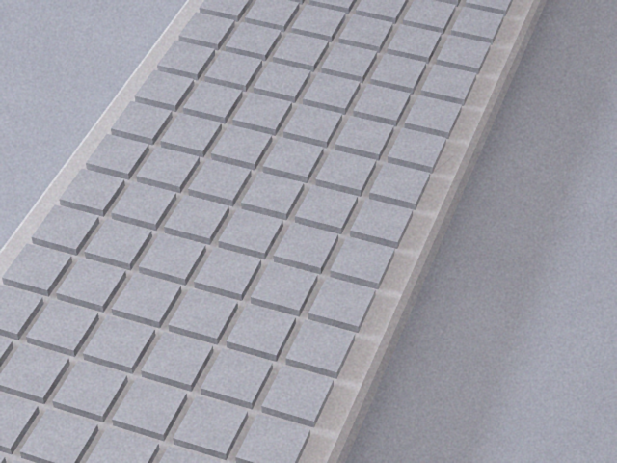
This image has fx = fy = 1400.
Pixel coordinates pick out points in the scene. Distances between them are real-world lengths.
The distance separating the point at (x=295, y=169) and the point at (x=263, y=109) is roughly 0.034 m.
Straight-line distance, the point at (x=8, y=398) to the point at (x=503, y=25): 0.242 m.
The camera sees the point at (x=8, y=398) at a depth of 0.402 m.
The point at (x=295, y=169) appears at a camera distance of 0.471 m.
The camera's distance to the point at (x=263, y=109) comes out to 0.493 m.
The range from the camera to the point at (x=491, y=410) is 0.422 m.
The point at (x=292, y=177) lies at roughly 0.470 m from the camera.
